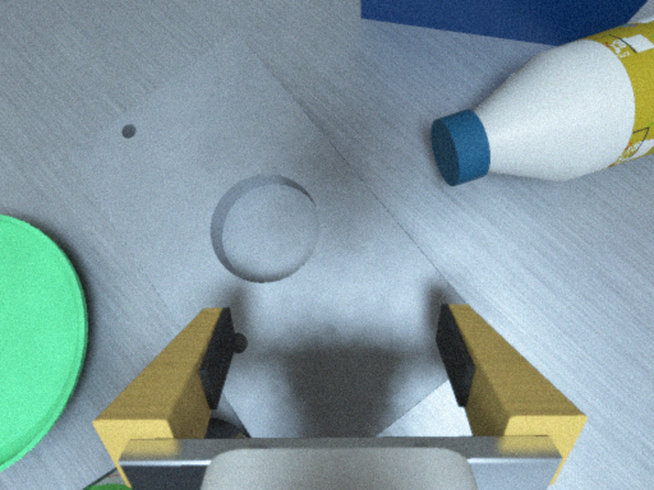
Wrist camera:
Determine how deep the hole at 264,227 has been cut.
0.6 inches
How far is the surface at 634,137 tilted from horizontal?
55°
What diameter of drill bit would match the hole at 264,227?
2.0 inches
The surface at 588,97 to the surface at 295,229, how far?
5.1 inches
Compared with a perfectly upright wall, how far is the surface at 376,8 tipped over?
0°
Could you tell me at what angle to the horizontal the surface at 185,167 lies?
0°
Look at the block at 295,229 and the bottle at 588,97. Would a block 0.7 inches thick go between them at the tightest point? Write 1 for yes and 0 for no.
1
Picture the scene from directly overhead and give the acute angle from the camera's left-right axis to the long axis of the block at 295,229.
53°
